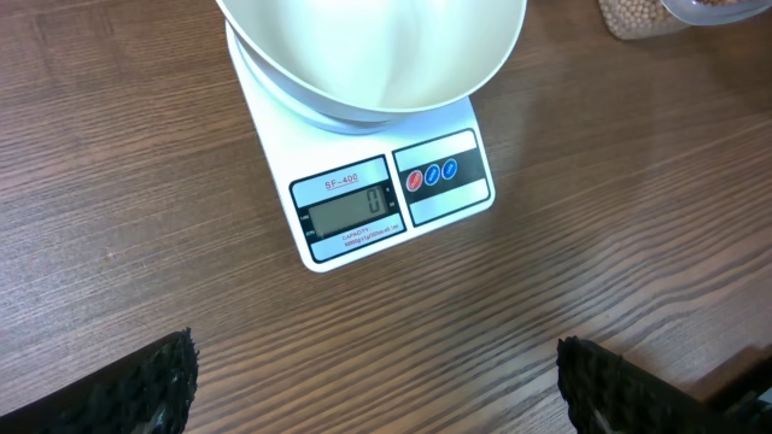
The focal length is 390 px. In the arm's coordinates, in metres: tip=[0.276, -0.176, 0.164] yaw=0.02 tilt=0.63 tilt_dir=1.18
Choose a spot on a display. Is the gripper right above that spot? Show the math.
Display: at (350, 210)
Where the gripper would land: (311, 295)
Offset right in the picture ≈ 0.022 m
Offset up in the picture ≈ 0.057 m
Picture right, in the arm's axes = (cos(yaw), sin(yaw)) = (cos(0.02), sin(0.02)) = (1.000, 0.020)
Picture up, in the arm's axes = (-sin(yaw), cos(yaw)) = (-0.020, 1.000)
Move = offset right · picture right + offset up · picture up = 0.022 · (1.000, 0.020) + 0.057 · (-0.020, 1.000) = (0.021, 0.057) m
New position = tip + move = (0.276, -0.176) + (0.021, 0.057) = (0.297, -0.119) m
Distance to move = √(0.021² + 0.057²) = 0.061 m
Lined up (within 0.02 m)? 0.061 ≥ 0.02, so no
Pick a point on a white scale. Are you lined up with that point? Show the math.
White scale: at (374, 187)
Where the gripper would land: (311, 295)
Offset right in the picture ≈ 0.037 m
Offset up in the picture ≈ 0.072 m
Picture right, in the arm's axes = (cos(yaw), sin(yaw)) = (cos(0.02), sin(0.02)) = (1.000, 0.020)
Picture up, in the arm's axes = (-sin(yaw), cos(yaw)) = (-0.020, 1.000)
Move = offset right · picture right + offset up · picture up = 0.037 · (1.000, 0.020) + 0.072 · (-0.020, 1.000) = (0.036, 0.073) m
New position = tip + move = (0.276, -0.176) + (0.036, 0.073) = (0.312, -0.103) m
Distance to move = √(0.036² + 0.073²) = 0.081 m
Lined up (within 0.02 m)? 0.081 ≥ 0.02, so no
